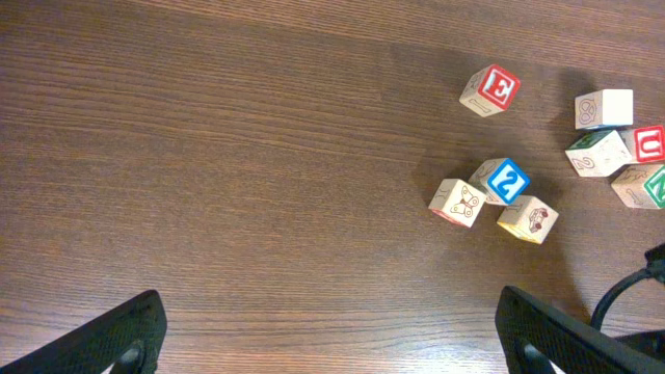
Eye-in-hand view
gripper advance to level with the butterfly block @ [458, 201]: 0.173 m
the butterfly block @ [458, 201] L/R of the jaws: Right
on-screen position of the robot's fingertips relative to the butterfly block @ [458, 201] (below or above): Below
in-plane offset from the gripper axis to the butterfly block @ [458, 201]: Right: 0.103 m; down: 0.059 m
